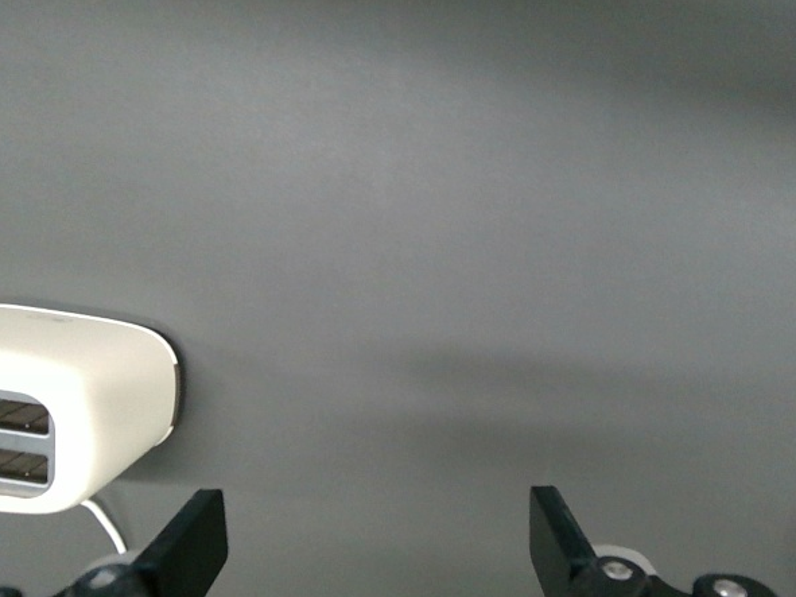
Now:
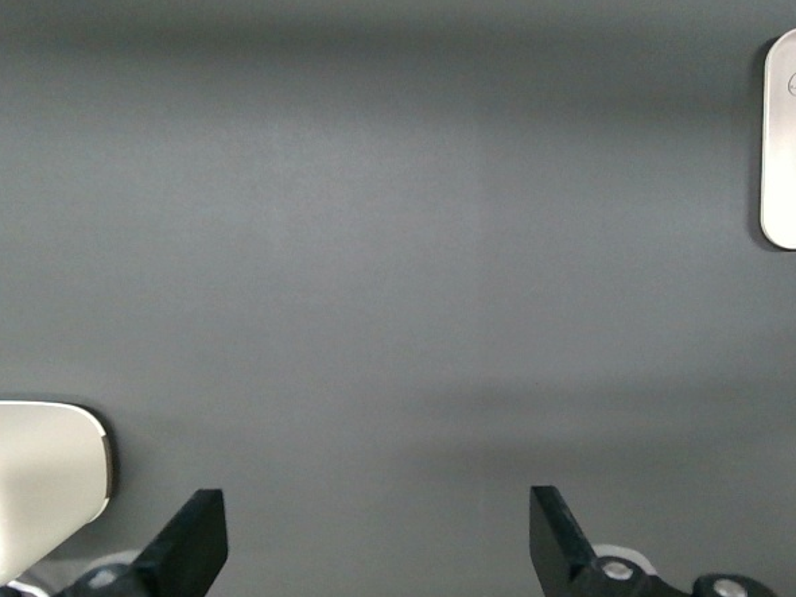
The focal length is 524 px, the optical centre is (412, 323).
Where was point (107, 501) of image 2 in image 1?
[171, 429]
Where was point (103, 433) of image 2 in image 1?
[175, 361]
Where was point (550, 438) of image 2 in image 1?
[625, 429]
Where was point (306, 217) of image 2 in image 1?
[415, 166]
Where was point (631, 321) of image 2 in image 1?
[731, 323]
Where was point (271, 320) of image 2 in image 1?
[362, 269]
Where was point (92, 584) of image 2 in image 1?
on the gripper
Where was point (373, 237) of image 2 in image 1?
[482, 197]
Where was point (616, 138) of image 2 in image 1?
[758, 126]
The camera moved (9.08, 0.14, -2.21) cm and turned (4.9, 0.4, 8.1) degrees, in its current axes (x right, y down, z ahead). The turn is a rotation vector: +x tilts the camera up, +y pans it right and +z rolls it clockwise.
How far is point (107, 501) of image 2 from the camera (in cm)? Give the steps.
In image 1: (171, 429)
Lens distortion: small
Without the rotation = (171, 429) rotated by (-4.9, -0.4, -8.1) degrees = (182, 511)
Parallax in x = 182 − 107 = 75 px
Pixels from centre = 182 − 412 = -230 px
Depth = (focal length × move right − pixels from centre × move ahead) ÷ parallax = (524 × 9.08 − (-230) × (-2.21)) ÷ 75 = (4757.92 − 508.3) ÷ 75 = 4249.62 ÷ 75 = 56.7 cm
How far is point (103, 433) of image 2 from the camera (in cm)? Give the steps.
In image 1: (175, 361)
Lens distortion: small
Without the rotation = (175, 361) rotated by (-4.9, -0.4, -8.1) degrees = (179, 440)
Parallax in x = 179 − 103 = 76 px
Pixels from centre = 179 − 412 = -233 px
Depth = (focal length × move right − pixels from centre × move ahead) ÷ parallax = (524 × 9.08 − (-233) × (-2.21)) ÷ 76 = (4757.92 − 514.93) ÷ 76 = 4242.99 ÷ 76 = 55.8 cm
